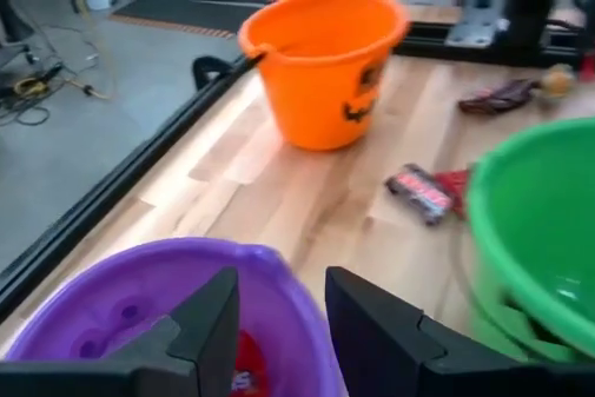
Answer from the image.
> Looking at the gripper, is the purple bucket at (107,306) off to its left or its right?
left
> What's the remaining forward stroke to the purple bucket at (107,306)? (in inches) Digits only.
4.0
